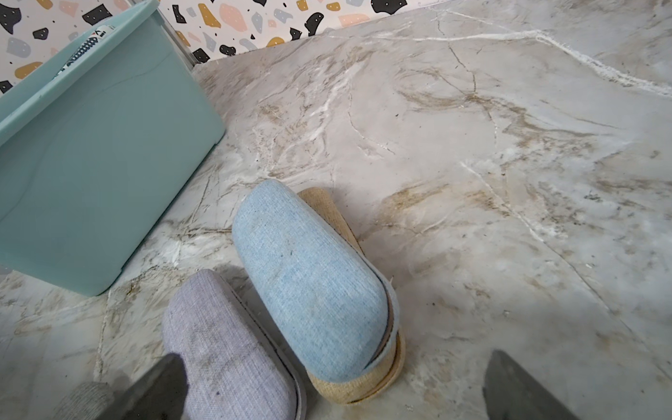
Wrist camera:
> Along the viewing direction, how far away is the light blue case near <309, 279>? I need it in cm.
18.5
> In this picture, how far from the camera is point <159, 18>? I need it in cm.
36.4
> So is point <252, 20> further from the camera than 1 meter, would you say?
no
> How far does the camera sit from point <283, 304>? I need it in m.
0.191
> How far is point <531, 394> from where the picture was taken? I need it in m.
0.079
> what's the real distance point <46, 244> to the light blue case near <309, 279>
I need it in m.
0.297
